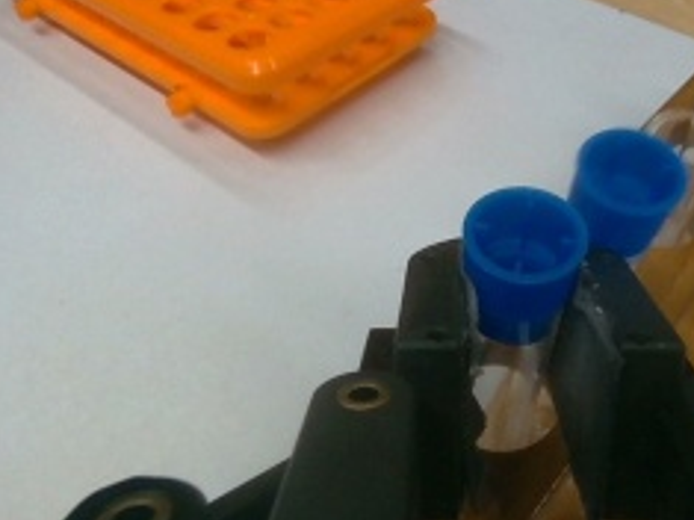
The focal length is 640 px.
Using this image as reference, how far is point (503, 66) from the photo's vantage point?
1.076 ft

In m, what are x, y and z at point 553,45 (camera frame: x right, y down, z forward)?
(0.113, -0.117, 0.337)

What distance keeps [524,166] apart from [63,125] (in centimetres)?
21.5

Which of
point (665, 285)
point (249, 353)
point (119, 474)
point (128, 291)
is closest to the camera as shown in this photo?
point (665, 285)

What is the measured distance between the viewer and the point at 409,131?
11.73 inches

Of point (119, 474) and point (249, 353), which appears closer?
point (119, 474)

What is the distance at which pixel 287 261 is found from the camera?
253 mm

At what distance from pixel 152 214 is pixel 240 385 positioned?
0.312 feet

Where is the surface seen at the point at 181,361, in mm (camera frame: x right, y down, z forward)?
(-54, 34, 228)

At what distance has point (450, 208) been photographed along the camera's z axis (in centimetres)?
26.3

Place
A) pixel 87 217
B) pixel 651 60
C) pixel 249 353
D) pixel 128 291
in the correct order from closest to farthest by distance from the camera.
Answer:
1. pixel 249 353
2. pixel 128 291
3. pixel 87 217
4. pixel 651 60

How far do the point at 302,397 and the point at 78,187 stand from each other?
0.484 feet

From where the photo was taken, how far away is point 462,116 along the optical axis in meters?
0.302

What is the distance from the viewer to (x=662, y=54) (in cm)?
32.4

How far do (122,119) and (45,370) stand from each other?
13.8cm

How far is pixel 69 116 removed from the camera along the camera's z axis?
1.078 feet

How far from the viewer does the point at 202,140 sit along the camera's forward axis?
1.009 ft

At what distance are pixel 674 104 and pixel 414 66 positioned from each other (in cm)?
19.0

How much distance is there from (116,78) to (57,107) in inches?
1.27

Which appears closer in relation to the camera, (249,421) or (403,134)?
(249,421)

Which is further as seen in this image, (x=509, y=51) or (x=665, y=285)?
(x=509, y=51)

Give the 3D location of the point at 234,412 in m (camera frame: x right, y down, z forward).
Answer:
(-0.035, 0.049, 0.213)

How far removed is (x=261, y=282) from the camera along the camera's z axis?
0.248 m
